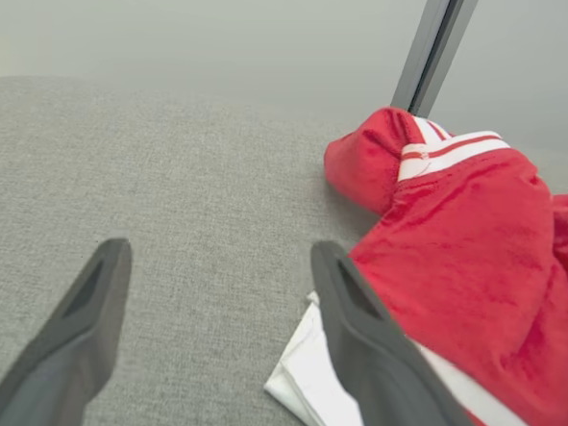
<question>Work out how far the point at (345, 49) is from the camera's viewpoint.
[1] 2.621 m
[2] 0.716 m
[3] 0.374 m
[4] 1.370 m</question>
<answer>2</answer>
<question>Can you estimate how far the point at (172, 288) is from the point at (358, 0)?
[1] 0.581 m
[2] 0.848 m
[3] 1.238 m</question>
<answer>1</answer>
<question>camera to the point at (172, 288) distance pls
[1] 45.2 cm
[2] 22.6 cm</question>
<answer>2</answer>
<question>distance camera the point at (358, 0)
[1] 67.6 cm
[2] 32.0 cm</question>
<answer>1</answer>
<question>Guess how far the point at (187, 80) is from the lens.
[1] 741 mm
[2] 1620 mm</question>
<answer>1</answer>
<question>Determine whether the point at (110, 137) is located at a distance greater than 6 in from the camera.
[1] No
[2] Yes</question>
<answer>2</answer>
